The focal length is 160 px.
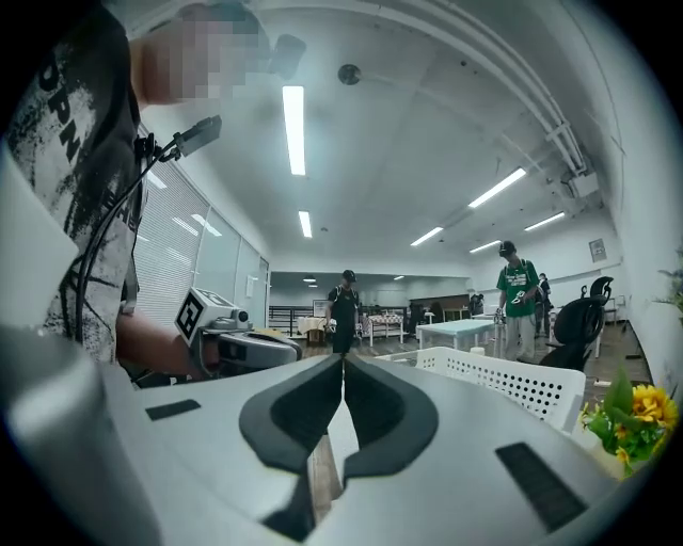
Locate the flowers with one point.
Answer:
(636, 411)

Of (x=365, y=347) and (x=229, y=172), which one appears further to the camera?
(x=365, y=347)

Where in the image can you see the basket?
[503,383]

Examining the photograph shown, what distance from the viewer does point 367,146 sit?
235.0cm

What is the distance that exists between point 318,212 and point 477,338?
5237 millimetres

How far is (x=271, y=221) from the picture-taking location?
454.1 centimetres

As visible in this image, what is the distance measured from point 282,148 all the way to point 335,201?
72.59 inches

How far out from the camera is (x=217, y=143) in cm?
174.7

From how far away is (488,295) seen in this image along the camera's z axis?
15.997 ft

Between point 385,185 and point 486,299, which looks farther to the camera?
point 486,299

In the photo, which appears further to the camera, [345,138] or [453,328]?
[345,138]

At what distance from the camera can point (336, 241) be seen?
222.43 inches

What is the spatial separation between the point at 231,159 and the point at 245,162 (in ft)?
1.059

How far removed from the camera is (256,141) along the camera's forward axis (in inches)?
79.25

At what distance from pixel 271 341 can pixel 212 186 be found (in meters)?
2.731

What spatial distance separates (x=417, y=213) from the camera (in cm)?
425.6

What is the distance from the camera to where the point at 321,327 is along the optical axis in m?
3.976

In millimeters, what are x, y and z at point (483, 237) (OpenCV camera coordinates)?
(5251, -1373, 4825)

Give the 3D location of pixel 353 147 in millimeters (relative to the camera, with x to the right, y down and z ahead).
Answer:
(188, -2188, 2377)
